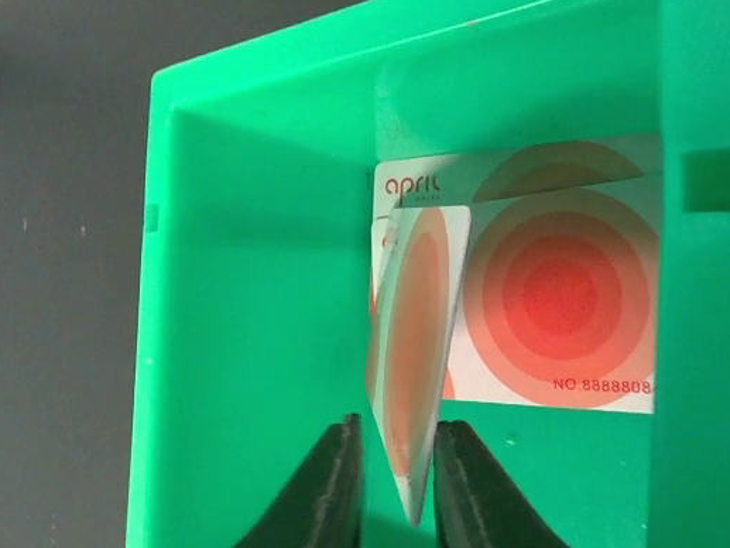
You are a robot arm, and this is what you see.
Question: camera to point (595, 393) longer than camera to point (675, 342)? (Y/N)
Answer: Y

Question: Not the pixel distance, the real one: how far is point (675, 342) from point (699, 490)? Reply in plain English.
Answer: About 0.016 metres, straight-line.

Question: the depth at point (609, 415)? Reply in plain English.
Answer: Around 0.135 metres.

